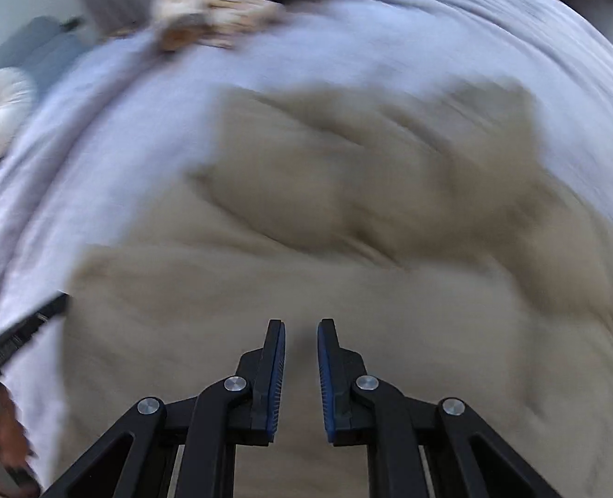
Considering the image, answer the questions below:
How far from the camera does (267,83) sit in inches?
12.39

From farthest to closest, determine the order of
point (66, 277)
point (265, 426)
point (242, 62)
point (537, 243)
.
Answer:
point (242, 62) > point (66, 277) > point (537, 243) > point (265, 426)

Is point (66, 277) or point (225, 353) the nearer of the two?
point (225, 353)

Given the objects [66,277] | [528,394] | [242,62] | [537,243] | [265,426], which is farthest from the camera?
[242,62]

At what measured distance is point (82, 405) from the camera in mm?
157

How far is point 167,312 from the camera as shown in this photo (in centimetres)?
16.2

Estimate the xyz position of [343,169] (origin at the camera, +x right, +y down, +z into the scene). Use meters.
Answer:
(0.022, -0.048, 0.168)

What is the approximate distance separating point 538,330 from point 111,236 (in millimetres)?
399

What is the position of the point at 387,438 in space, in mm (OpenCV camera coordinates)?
(19, 44, 54)

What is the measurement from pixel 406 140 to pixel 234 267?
12.8 cm

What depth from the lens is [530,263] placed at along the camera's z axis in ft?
0.43

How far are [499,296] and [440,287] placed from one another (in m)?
0.04

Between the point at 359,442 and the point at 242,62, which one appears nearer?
the point at 359,442

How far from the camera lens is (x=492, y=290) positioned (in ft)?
0.46

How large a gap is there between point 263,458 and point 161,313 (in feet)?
0.35

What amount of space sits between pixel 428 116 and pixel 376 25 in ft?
1.04

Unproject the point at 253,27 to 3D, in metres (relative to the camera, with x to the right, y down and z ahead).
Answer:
(-0.089, -0.392, 0.385)

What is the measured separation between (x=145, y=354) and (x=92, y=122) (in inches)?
20.49

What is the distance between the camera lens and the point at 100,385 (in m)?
0.16

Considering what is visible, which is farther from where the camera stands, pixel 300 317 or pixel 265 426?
pixel 300 317

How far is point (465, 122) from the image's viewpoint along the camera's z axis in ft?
0.46

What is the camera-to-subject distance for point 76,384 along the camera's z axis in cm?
16.7

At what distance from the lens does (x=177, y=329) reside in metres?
0.16
